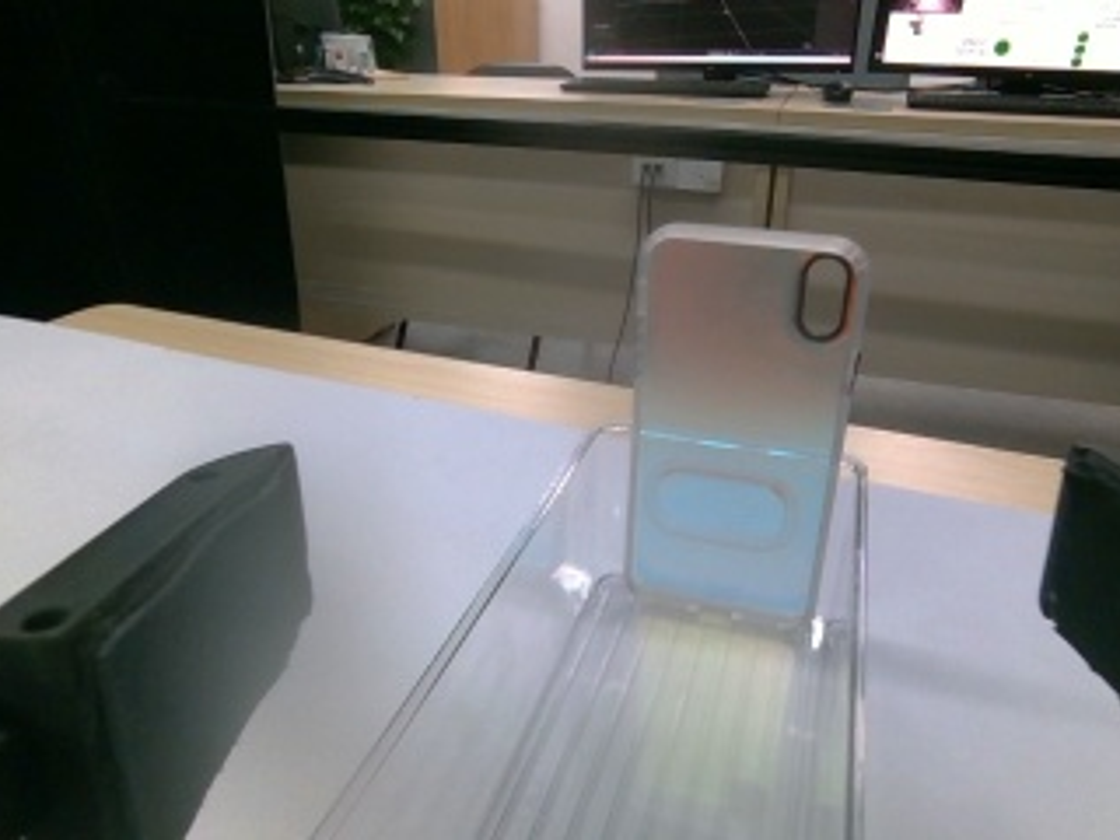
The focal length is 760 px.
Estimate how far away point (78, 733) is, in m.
0.055
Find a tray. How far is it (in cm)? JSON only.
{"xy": [614, 715], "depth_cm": 25.8}
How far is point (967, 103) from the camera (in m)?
1.400
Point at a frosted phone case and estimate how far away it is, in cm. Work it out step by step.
Position in the image: (750, 292)
Edge pixels: (639, 410), (841, 430)
Apparent span = sqrt((841 - 639)^2 + (430 - 410)^2) = 203 px
Real span: about 7.1 cm
Depth = focal length * real span / apparent span = 760 * 7.1 / 203 = 26.6 cm
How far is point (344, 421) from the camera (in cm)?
43.6
